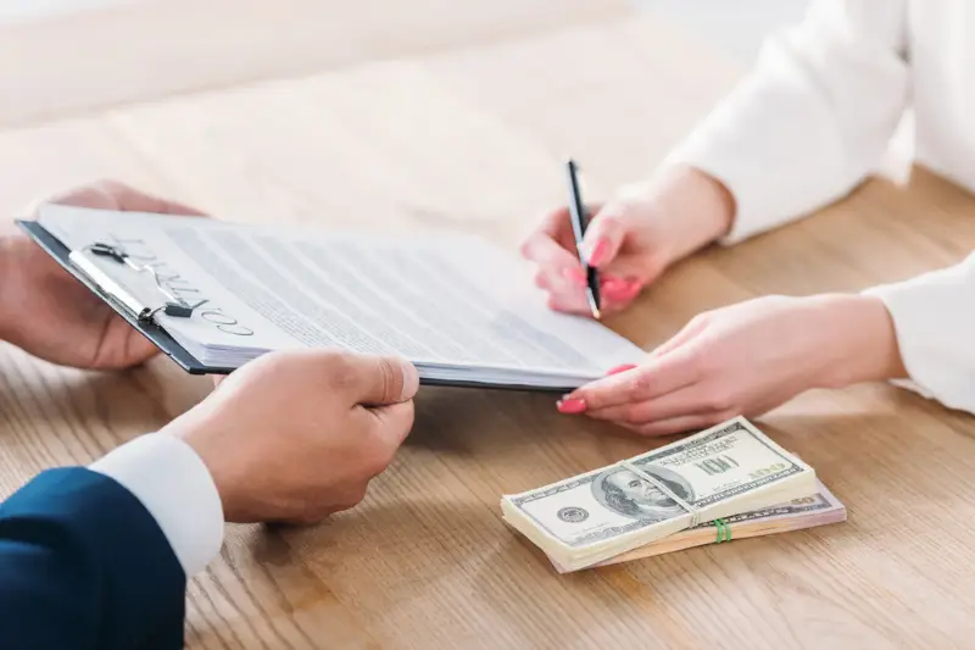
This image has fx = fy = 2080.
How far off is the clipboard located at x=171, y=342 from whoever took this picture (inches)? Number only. 41.9
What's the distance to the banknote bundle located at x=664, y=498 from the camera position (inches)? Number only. 41.7
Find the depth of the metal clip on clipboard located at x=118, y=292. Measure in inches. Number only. 43.2
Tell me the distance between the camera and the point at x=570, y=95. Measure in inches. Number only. 60.9
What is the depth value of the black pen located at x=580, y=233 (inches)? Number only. 50.2
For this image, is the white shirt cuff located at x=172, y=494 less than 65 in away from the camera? yes
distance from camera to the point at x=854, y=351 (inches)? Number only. 46.3
